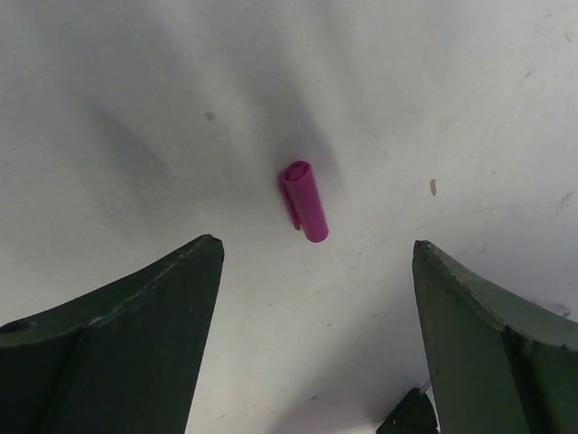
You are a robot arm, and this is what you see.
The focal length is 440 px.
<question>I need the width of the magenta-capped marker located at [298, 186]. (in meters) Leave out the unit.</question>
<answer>0.014</answer>
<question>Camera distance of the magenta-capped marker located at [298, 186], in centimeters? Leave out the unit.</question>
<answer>17.2</answer>
